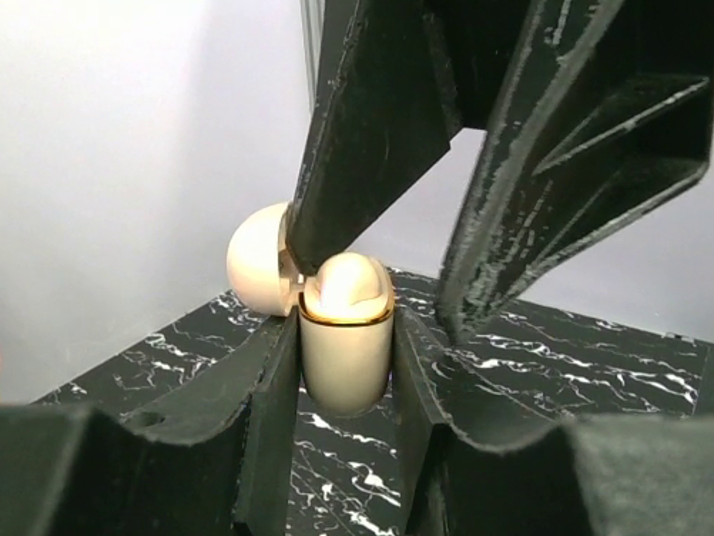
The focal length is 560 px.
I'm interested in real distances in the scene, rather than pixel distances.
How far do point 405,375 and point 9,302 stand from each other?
71.8 cm

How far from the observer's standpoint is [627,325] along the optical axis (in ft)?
2.674

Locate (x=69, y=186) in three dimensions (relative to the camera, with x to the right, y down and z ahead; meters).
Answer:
(-0.369, -0.105, 0.701)

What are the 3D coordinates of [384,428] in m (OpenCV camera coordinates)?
(0.031, 0.185, 0.649)

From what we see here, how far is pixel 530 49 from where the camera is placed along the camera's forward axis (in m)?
0.104

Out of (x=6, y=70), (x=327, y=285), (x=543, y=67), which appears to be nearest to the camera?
(x=543, y=67)

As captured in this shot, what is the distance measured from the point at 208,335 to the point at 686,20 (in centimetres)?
80.3

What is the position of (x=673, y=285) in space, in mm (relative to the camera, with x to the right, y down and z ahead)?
(461, 26, 809)

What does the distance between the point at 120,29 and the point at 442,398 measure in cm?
77.2

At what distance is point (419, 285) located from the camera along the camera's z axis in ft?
3.108

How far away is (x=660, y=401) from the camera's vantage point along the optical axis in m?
0.661

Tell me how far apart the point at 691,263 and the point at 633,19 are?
784 mm

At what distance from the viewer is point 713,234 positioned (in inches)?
29.79

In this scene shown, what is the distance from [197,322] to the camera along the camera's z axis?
34.73 inches

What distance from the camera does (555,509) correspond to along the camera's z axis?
0.039 meters

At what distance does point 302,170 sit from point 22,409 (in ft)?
0.367

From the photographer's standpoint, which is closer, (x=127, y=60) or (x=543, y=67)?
(x=543, y=67)

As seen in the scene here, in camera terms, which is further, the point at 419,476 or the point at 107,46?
the point at 107,46

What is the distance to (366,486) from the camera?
572mm

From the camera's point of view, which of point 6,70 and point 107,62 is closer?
point 6,70

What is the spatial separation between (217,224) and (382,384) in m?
0.835

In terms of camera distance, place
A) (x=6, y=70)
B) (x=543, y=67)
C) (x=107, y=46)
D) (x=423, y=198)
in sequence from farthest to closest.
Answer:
(x=423, y=198), (x=107, y=46), (x=6, y=70), (x=543, y=67)

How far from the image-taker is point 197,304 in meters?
0.927
